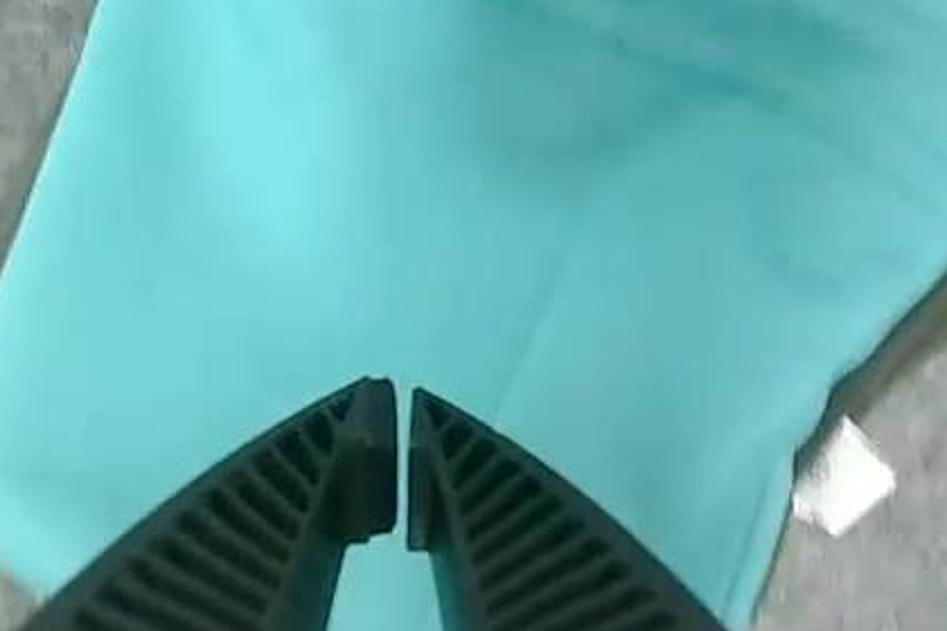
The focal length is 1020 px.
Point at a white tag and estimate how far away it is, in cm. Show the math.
Position in the image: (844, 483)
Edges: (816, 525), (872, 446)
Span in the image = sqrt((872 - 816)^2 + (525 - 446)^2) = 97 px
Actual span ≈ 1.6 cm
Distance = focal length * actual span / span in the image = 1020 * 1.6 / 97 = 16.8 cm
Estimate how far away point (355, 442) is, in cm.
11.6
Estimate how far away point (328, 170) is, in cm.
17.1
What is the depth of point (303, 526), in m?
0.103
